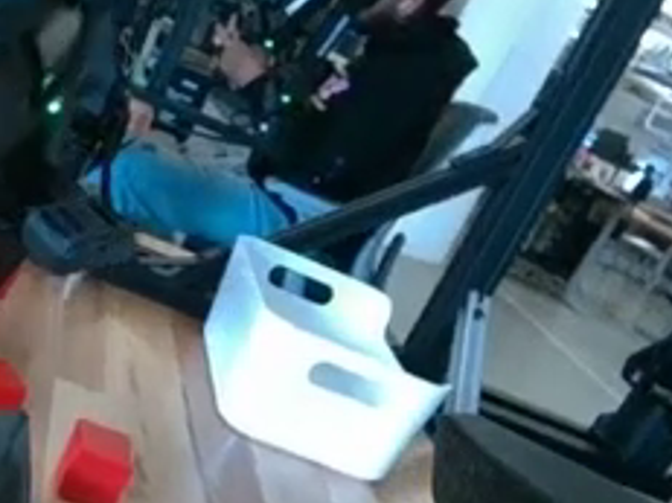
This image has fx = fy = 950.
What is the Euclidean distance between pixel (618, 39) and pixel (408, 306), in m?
Around 0.292 metres, point to point.

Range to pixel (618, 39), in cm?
It's 74.4 centimetres away.

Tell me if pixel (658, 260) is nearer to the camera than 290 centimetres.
no

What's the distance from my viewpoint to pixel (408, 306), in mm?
It's roughly 899 millimetres from the lens.

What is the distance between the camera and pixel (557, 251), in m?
It's about 4.577 metres away.

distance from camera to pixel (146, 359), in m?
0.642 metres.

